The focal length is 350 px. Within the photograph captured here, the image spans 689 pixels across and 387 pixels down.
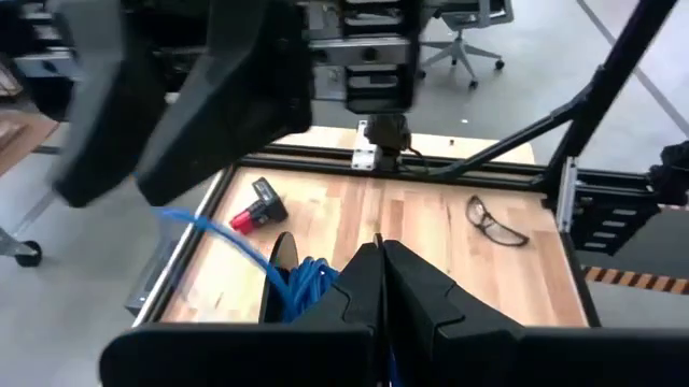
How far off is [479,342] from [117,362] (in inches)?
1.63

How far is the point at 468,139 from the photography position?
909 mm

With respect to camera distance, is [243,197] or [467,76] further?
[467,76]

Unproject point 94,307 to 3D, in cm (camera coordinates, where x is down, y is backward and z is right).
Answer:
(47.3, -145.8, -106.7)

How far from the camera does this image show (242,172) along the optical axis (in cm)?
85.1

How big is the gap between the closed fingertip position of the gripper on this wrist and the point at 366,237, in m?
0.605

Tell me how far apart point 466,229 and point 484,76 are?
2.215 m

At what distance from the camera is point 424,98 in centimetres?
241.5

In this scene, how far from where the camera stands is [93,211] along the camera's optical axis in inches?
71.82

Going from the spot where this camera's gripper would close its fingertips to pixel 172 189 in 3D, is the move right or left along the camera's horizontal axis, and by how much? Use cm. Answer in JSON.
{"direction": "left", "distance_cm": 6.2}

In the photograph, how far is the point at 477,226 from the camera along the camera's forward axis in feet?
2.356

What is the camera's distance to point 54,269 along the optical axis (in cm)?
158.8

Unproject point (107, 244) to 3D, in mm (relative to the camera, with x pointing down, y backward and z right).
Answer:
(234, -1678, -1163)

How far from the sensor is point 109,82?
0.118 m

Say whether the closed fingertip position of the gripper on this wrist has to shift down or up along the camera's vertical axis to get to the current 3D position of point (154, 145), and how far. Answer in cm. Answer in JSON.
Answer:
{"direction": "up", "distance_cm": 3.4}

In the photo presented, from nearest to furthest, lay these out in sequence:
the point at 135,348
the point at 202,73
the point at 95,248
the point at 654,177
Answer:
1. the point at 135,348
2. the point at 202,73
3. the point at 654,177
4. the point at 95,248

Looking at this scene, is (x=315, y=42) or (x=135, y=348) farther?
(x=315, y=42)

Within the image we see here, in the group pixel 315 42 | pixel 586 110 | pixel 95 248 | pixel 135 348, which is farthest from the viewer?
pixel 95 248

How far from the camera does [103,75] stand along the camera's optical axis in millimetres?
119

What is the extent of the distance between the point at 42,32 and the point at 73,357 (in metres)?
1.656

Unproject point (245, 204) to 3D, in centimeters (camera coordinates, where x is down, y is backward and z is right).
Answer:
(1.9, -77.9, -22.5)

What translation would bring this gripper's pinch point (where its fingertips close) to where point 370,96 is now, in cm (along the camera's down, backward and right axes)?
(-6.2, -4.0, 0.0)

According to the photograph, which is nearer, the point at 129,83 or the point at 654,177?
the point at 129,83

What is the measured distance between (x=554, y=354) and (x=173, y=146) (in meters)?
0.101

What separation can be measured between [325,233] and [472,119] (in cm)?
181.9

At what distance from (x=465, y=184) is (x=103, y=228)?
1.784 m

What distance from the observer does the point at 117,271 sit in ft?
5.168
